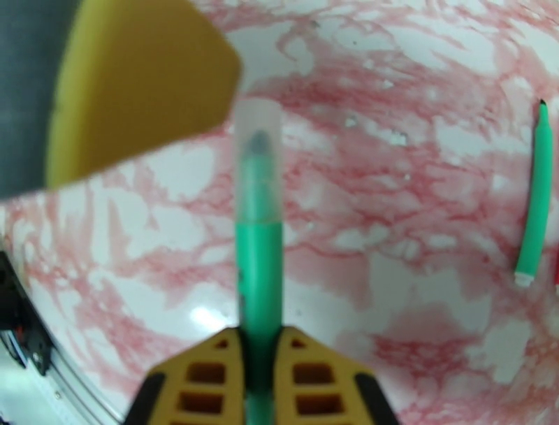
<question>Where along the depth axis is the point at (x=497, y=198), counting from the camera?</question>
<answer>about 4.9in</answer>
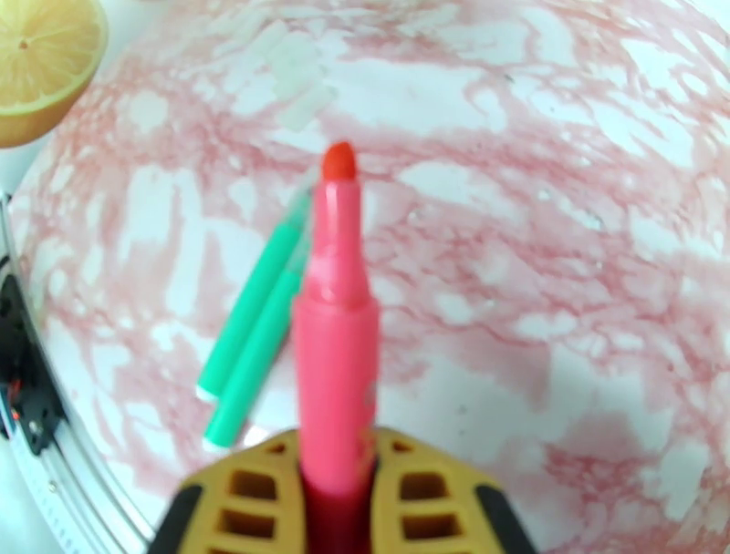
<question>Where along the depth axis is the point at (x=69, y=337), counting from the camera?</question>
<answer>about 9.0in</answer>
